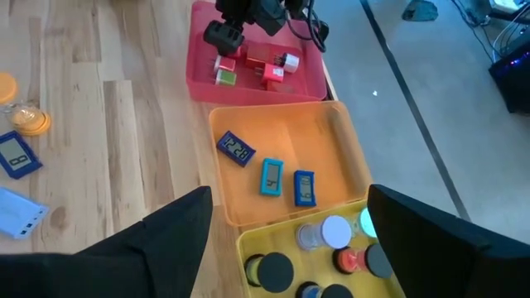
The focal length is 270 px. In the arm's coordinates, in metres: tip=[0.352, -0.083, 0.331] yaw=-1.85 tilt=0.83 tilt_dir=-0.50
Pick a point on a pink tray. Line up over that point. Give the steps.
Pink tray: pixel (247, 93)
Going straight down, the gripper lands at: (224, 253)
Error right in the image ≈ 0.016 m
Error up in the image ≈ 0.260 m
Image right, in the arm's axes = (cos(yaw), sin(yaw)) = (cos(-1.85), sin(-1.85)) = (-0.276, -0.961)
Image up, in the arm's axes = (-sin(yaw), cos(yaw)) = (0.961, -0.276)
Move = error right × image right + error up × image up = 0.016 × (-0.276, -0.961) + 0.260 × (0.961, -0.276) = (0.245, -0.087) m
Goal = tip + move = (0.352, -0.083) + (0.245, -0.087) = (0.597, -0.170) m
Distance to move = √(0.245² + (-0.087)²) = 0.260 m
Already lined up (within 0.02 m)? 0.260 ≥ 0.02, so no
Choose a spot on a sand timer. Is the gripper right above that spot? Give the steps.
Sand timer: pixel (30, 120)
Going straight down, the gripper lands at: (224, 253)
Error right in the image ≈ -0.291 m
Error up in the image ≈ 0.165 m
Image right, in the arm's axes = (cos(yaw), sin(yaw)) = (cos(-1.85), sin(-1.85)) = (-0.276, -0.961)
Image up, in the arm's axes = (-sin(yaw), cos(yaw)) = (0.961, -0.276)
Move = error right × image right + error up × image up = -0.291 × (-0.276, -0.961) + 0.165 × (0.961, -0.276) = (0.239, 0.234) m
Goal = tip + move = (0.352, -0.083) + (0.239, 0.234) = (0.591, 0.151) m
Distance to move = √(0.239² + 0.234²) = 0.334 m
Lined up (within 0.02 m)? 0.334 ≥ 0.02, so no
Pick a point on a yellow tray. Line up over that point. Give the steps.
Yellow tray: pixel (263, 240)
Going straight down, the gripper lands at: (224, 253)
Error right in the image ≈ 0.062 m
Error up in the image ≈ 0.022 m
Image right, in the arm's axes = (cos(yaw), sin(yaw)) = (cos(-1.85), sin(-1.85)) = (-0.276, -0.961)
Image up, in the arm's axes = (-sin(yaw), cos(yaw)) = (0.961, -0.276)
Move = error right × image right + error up × image up = 0.062 × (-0.276, -0.961) + 0.022 × (0.961, -0.276) = (0.004, -0.066) m
Goal = tip + move = (0.352, -0.083) + (0.004, -0.066) = (0.356, -0.149) m
Distance to move = √(0.004² + (-0.066)²) = 0.066 m
Already lined up (within 0.02 m)? 0.066 ≥ 0.02, so no
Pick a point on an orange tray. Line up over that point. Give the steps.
Orange tray: pixel (301, 133)
Going straight down, the gripper lands at: (224, 253)
Error right in the image ≈ 0.133 m
Error up in the image ≈ 0.224 m
Image right, in the arm's axes = (cos(yaw), sin(yaw)) = (cos(-1.85), sin(-1.85)) = (-0.276, -0.961)
Image up, in the arm's axes = (-sin(yaw), cos(yaw)) = (0.961, -0.276)
Move = error right × image right + error up × image up = 0.133 × (-0.276, -0.961) + 0.224 × (0.961, -0.276) = (0.179, -0.190) m
Goal = tip + move = (0.352, -0.083) + (0.179, -0.190) = (0.531, -0.273) m
Distance to move = √(0.179² + (-0.190)²) = 0.261 m
Already lined up (within 0.02 m)? 0.261 ≥ 0.02, so no
